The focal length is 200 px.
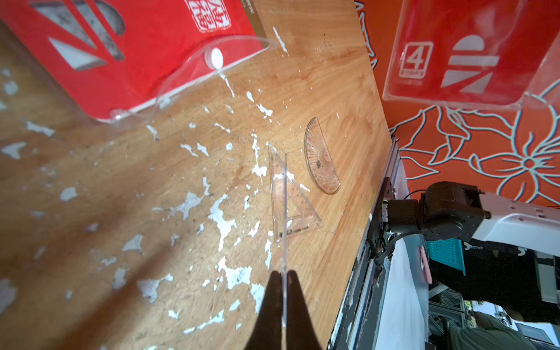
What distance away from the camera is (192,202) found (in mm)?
125

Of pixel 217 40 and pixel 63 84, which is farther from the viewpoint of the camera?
pixel 217 40

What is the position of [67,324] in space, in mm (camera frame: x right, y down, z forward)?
(-90, 60, 81)

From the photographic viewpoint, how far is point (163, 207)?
11.2 centimetres

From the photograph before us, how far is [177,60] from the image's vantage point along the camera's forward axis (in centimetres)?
11.4

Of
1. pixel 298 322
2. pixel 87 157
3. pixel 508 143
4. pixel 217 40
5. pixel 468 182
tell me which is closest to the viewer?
pixel 298 322

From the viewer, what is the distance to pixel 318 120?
26.4 centimetres

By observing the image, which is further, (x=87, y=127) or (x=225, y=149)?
(x=225, y=149)

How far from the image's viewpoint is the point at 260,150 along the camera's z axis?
0.581 ft

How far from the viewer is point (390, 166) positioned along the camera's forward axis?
1.706ft

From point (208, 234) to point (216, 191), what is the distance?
27 mm

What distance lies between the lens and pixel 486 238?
12.39 inches

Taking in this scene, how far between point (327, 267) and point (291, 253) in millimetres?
73

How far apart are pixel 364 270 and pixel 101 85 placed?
361 mm

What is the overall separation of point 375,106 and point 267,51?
368mm

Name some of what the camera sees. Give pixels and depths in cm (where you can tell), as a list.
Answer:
- protractor (323, 157): 25.6 cm
- clear set square (295, 209)

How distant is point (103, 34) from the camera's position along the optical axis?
0.290 ft

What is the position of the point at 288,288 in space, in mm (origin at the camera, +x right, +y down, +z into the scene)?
(2, 46, 81)
